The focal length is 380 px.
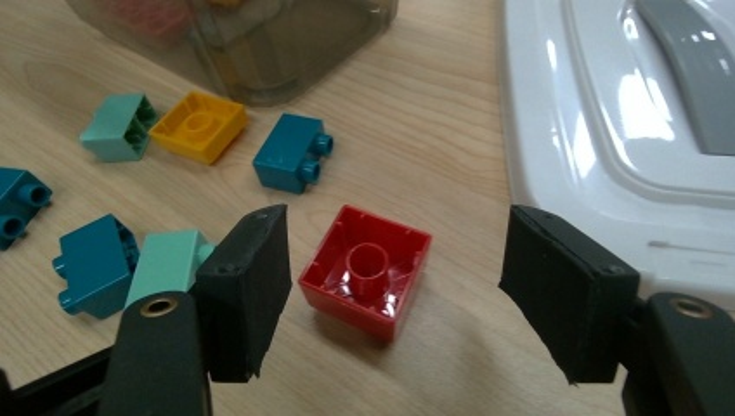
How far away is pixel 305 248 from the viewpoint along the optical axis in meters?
0.145

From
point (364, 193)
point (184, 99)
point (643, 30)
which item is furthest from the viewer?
point (643, 30)

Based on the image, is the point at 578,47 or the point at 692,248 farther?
the point at 578,47

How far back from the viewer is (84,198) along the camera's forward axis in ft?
0.547

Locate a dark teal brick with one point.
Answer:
(288, 160)

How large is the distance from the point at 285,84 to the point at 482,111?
0.098 metres

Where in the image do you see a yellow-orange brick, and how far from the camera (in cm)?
(198, 127), 17.9 cm

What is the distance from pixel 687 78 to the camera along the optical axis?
0.169 m

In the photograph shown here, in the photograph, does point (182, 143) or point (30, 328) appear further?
point (182, 143)

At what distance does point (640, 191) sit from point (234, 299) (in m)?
0.151

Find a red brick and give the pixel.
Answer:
(364, 271)

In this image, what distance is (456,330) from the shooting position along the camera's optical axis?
124mm

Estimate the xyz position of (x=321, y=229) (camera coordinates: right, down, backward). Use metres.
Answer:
(-0.018, 0.009, -0.150)

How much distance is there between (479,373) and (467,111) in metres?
0.121

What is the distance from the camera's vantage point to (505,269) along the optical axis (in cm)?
9.7

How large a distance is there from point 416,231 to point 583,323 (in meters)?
0.058

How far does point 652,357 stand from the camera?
0.059 metres

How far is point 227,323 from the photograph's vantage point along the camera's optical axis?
0.068 m

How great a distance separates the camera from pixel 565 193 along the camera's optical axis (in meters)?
0.138

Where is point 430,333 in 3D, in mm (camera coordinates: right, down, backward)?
(21, 42, -124)
